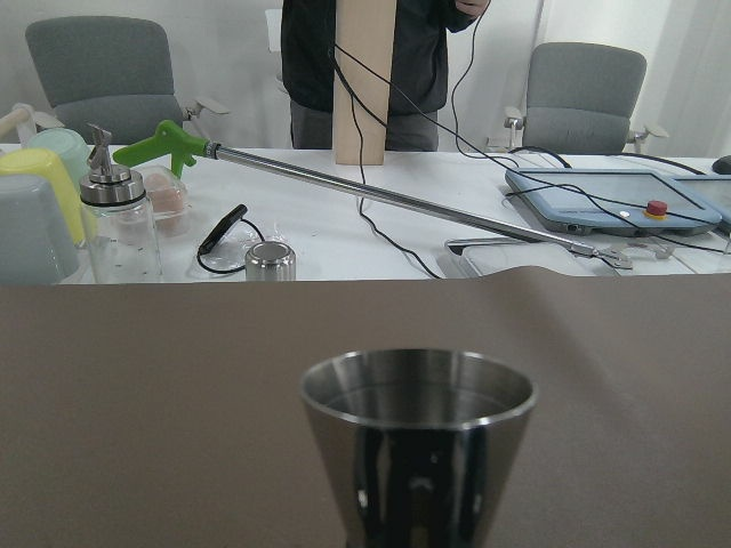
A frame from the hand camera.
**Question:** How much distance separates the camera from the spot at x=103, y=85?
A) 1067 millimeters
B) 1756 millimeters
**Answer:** B)

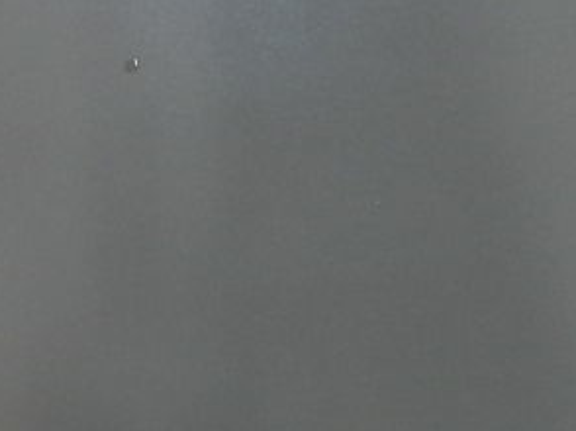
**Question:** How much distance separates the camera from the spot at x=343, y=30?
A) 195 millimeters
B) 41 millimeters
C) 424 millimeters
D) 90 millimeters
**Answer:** C)

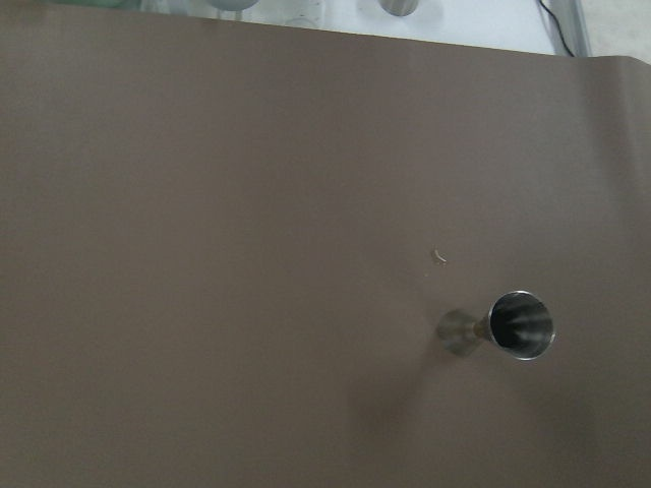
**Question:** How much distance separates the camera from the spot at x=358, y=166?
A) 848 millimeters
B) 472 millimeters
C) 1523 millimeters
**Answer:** B)

